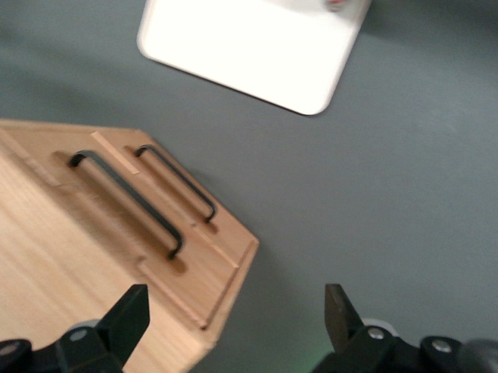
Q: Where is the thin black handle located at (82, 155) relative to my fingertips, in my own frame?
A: Left 192 mm, up 65 mm, forward 205 mm.
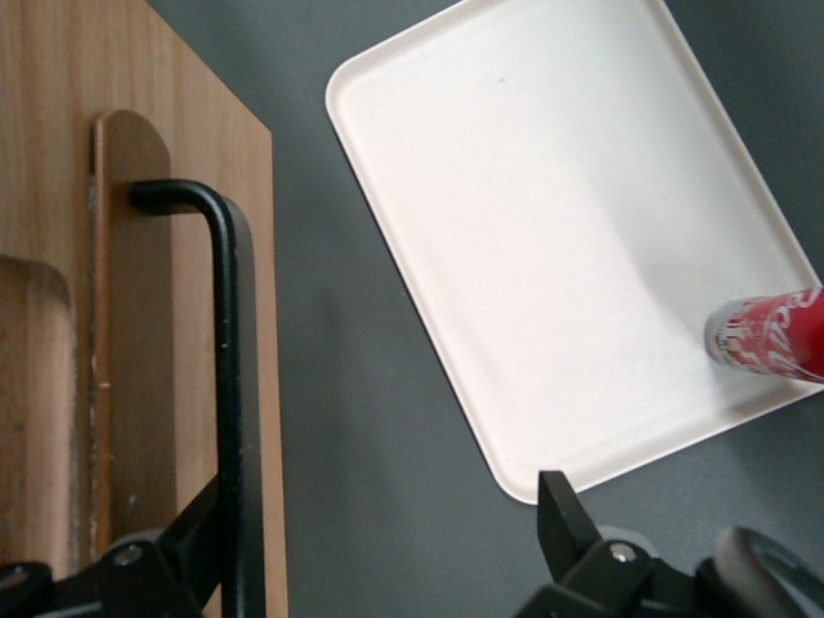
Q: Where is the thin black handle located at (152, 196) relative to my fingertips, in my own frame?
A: Left 70 mm, up 87 mm, forward 3 mm.
